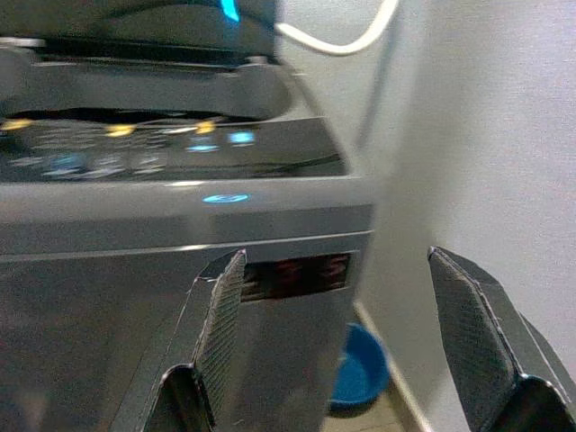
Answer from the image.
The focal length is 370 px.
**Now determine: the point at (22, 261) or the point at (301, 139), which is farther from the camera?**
point at (301, 139)

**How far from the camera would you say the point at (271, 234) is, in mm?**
296

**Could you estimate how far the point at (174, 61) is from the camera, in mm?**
584

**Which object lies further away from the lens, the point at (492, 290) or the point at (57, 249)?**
point at (57, 249)

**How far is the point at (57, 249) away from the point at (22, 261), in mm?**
25

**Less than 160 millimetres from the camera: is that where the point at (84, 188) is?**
no

